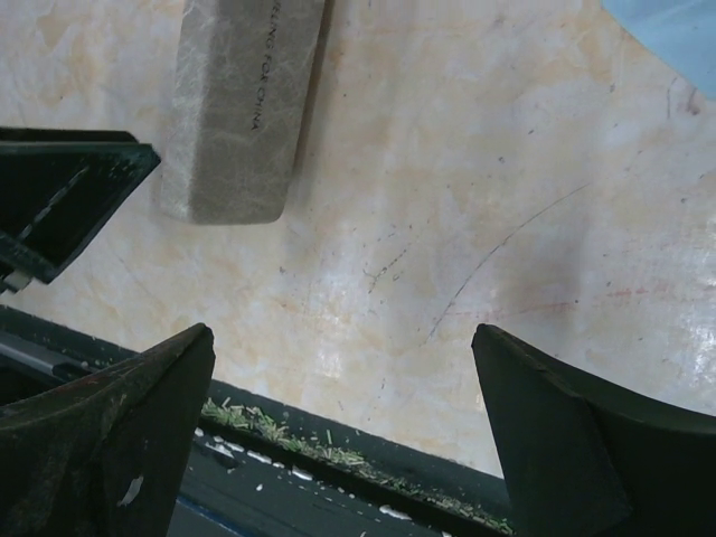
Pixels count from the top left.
What distance lies between the light blue cleaning cloth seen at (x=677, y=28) and the tips of the gripper? (in centimeters)

17.0 cm

